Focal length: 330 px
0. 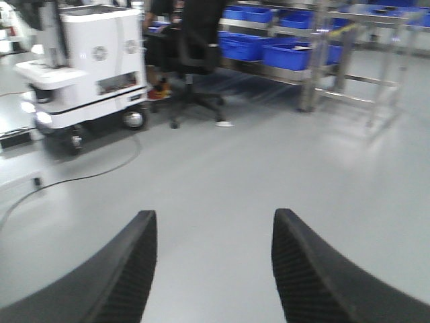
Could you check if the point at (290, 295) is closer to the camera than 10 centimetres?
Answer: Yes.
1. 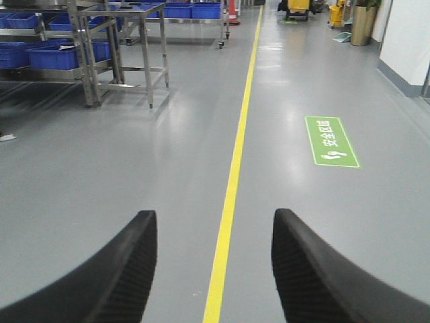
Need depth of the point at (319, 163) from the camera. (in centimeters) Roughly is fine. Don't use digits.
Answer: Two hundred eleven centimetres.
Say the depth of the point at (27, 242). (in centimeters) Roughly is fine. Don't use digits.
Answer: One hundred fifty-three centimetres.
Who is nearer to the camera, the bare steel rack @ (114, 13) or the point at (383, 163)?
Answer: The point at (383, 163).
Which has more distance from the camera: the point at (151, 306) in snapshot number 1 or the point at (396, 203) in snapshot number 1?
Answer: The point at (396, 203) in snapshot number 1.
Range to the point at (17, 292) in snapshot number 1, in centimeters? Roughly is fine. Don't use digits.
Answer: One hundred thirty centimetres.
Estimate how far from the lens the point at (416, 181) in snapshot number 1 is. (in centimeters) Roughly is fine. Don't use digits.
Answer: One hundred ninety-four centimetres.
